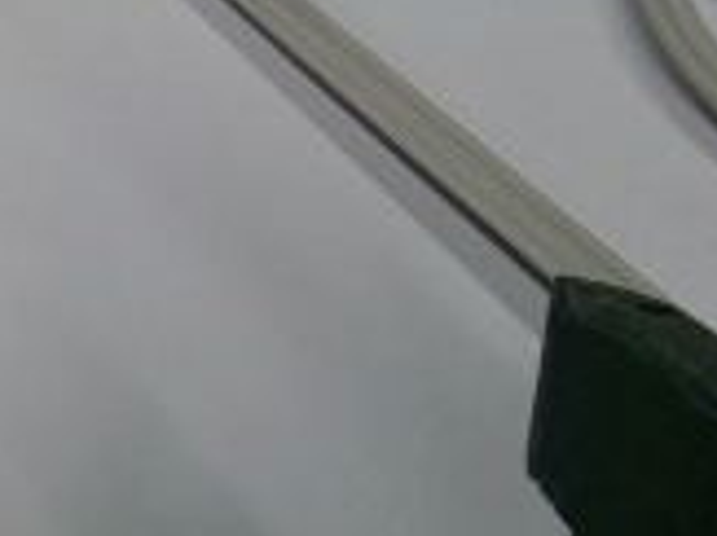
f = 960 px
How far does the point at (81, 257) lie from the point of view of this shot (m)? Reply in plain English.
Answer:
From where the picture was taken, the point at (81, 257) is about 0.173 metres away.
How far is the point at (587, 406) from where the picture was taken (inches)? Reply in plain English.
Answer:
The point at (587, 406) is at a depth of 3.8 inches.
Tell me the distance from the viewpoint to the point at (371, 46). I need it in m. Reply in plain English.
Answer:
The point at (371, 46) lies at roughly 0.212 metres from the camera.
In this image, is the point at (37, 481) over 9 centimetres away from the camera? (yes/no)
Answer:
Yes
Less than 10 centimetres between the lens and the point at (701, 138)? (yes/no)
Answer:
No
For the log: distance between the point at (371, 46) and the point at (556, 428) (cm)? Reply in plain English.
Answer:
Measured point to point, the point at (371, 46) and the point at (556, 428) are 12.9 centimetres apart.
